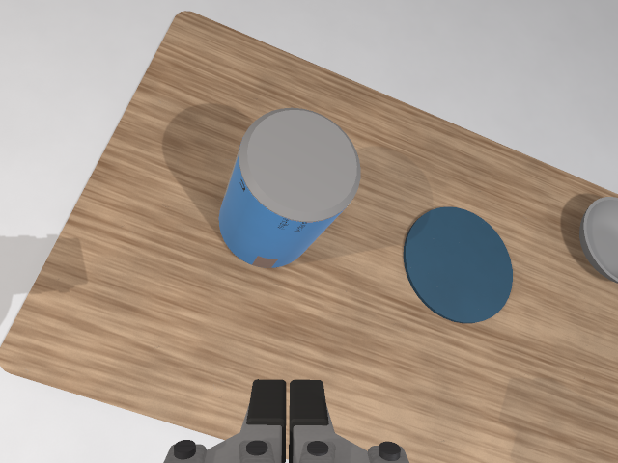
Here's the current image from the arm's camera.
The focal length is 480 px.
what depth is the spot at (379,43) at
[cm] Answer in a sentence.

The depth is 47.9 centimeters.

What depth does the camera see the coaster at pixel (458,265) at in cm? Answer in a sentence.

That's 41.2 centimeters.

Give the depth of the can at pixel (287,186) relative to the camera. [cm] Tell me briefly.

27.1 centimeters, roughly.

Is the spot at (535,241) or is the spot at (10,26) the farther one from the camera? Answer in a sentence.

I'd go with the spot at (535,241).

